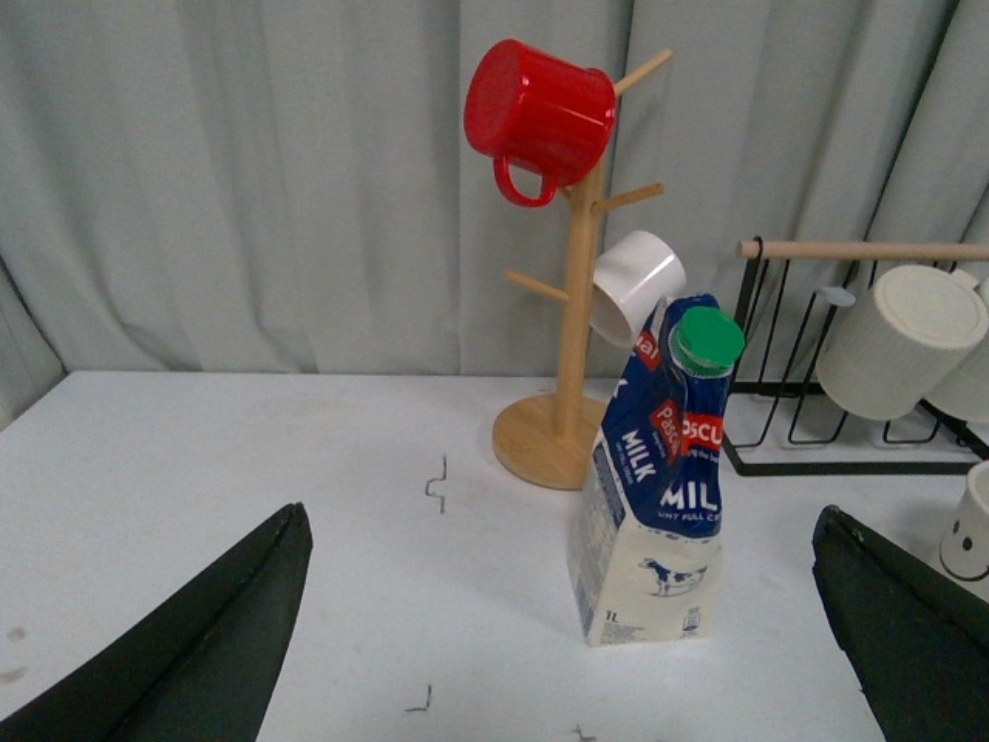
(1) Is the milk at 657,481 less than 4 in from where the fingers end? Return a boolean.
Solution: False
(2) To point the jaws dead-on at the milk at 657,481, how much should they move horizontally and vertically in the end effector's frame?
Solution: Right 2.9 in; down 5.1 in
